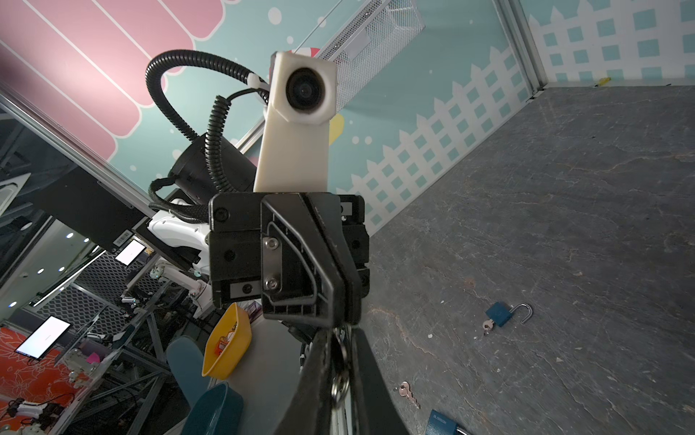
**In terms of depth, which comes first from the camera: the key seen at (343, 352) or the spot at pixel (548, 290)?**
key seen at (343, 352)

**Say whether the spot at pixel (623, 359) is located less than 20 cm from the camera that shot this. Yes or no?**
no

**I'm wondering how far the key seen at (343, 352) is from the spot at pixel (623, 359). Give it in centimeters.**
35.4

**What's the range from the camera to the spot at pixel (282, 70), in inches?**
5.1

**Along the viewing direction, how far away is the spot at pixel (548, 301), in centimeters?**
32.9

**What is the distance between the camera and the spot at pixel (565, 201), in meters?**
0.401

